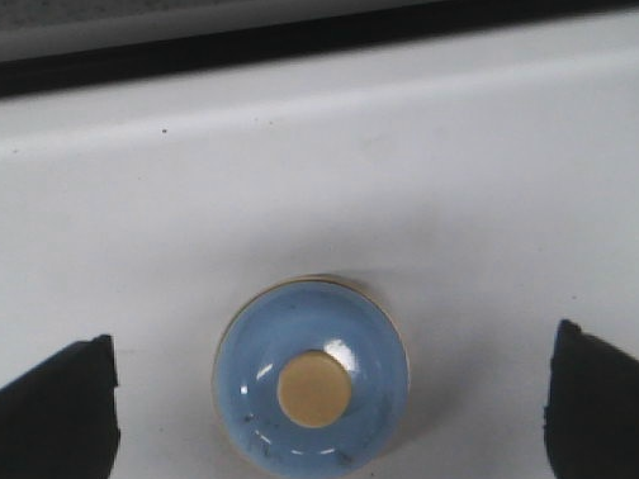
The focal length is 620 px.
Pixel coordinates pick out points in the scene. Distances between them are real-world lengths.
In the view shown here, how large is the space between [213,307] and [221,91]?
0.255ft

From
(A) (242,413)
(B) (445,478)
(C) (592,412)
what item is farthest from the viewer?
(B) (445,478)

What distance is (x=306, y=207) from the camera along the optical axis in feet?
0.725

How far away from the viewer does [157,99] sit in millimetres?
225

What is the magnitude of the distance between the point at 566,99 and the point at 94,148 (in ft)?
0.567

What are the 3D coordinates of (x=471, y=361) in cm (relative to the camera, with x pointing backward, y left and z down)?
(-21.5, -5.3, 4.2)

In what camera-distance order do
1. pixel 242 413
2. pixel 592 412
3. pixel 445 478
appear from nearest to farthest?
pixel 592 412 < pixel 242 413 < pixel 445 478

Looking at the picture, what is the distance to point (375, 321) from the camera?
185 mm

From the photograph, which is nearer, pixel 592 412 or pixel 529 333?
pixel 592 412

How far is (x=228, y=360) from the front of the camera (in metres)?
0.182

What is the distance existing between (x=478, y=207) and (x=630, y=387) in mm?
146

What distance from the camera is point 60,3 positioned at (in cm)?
15.8

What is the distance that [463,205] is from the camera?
224mm

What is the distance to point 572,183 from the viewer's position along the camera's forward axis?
22.7cm

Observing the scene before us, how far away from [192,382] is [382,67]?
0.131m

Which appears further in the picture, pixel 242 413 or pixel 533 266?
pixel 533 266

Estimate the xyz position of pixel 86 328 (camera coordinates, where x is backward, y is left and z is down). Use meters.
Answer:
(-0.210, 0.078, 0.030)

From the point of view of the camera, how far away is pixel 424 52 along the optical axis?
232 millimetres

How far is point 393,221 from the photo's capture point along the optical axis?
0.728ft

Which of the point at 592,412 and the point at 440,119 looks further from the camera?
the point at 440,119

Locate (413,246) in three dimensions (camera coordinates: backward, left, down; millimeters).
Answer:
(-221, -34, 2)

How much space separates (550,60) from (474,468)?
5.95 inches

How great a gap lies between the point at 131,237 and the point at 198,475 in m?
0.082
